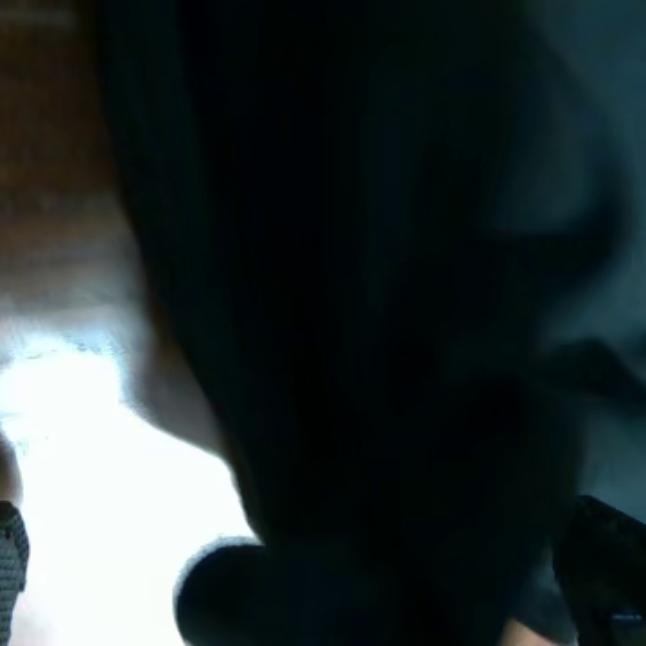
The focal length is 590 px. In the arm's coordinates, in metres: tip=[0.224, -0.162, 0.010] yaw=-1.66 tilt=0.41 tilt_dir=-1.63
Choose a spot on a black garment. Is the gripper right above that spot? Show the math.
Black garment: at (492, 205)
Where the gripper would land: (242, 456)
Gap right in the image ≈ 0.052 m
Gap up in the image ≈ 0.045 m
Image right, in the arm's axes = (cos(yaw), sin(yaw)) = (cos(-1.66), sin(-1.66)) = (-0.089, -0.996)
Image up, in the arm's axes = (-sin(yaw), cos(yaw)) = (0.996, -0.089)
Move = gap right × image right + gap up × image up = 0.052 × (-0.089, -0.996) + 0.045 × (0.996, -0.089) = (0.040, -0.056) m
New position = tip + move = (0.224, -0.162) + (0.040, -0.056) = (0.264, -0.218) m
Length of the move = √(0.040² + (-0.056)²) = 0.069 m
Lined up (within 0.02 m)? 0.069 ≥ 0.02, so no
